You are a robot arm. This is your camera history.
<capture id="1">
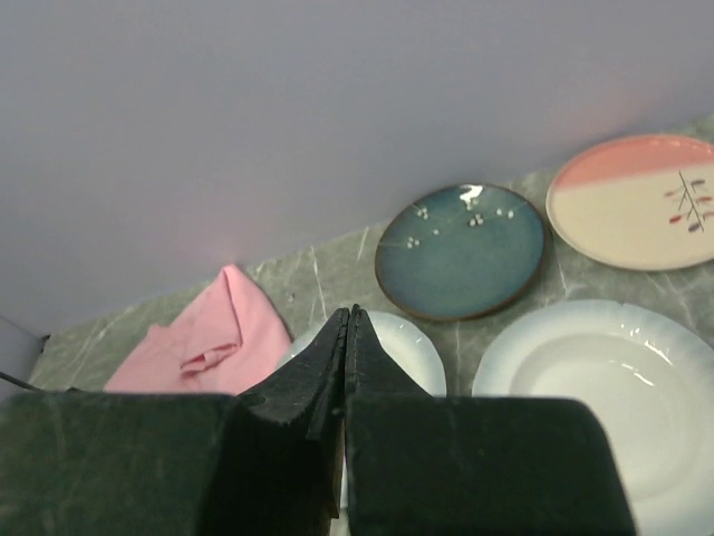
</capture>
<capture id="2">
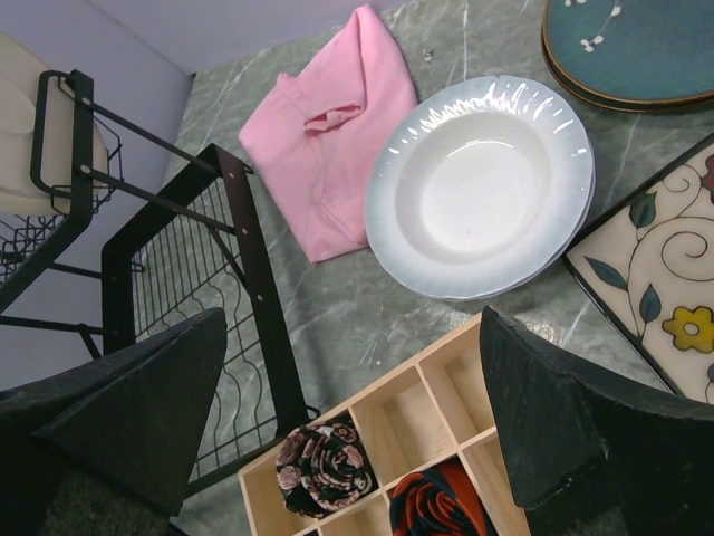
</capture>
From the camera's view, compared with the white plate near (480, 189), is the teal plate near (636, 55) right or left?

Right.

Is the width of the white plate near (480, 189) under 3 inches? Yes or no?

No.

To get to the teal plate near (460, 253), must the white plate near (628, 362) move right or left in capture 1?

Left.

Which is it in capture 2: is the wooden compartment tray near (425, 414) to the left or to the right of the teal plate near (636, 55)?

Left.

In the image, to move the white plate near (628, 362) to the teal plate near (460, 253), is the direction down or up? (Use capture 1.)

Up.

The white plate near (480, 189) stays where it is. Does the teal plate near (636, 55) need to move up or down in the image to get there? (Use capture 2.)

Down.

